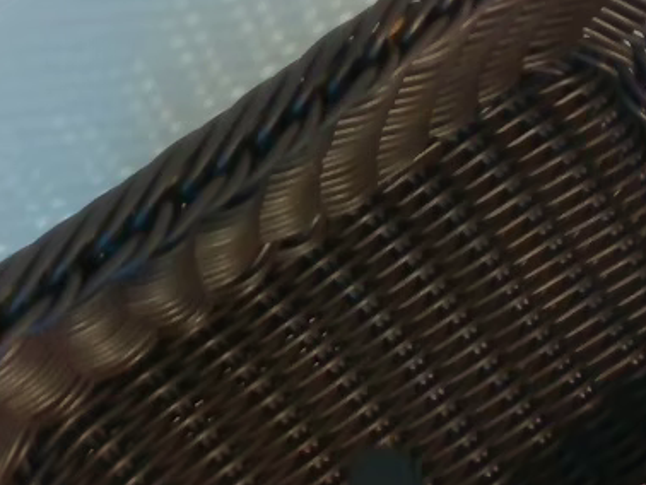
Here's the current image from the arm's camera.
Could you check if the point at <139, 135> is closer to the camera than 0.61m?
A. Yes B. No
A.

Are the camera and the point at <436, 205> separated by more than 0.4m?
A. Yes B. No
B.

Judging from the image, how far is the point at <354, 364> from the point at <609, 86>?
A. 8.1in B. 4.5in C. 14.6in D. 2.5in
B.

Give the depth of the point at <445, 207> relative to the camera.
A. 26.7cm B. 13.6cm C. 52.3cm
A.

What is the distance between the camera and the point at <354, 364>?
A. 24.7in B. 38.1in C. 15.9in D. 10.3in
D.

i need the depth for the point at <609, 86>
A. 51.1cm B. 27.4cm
B.

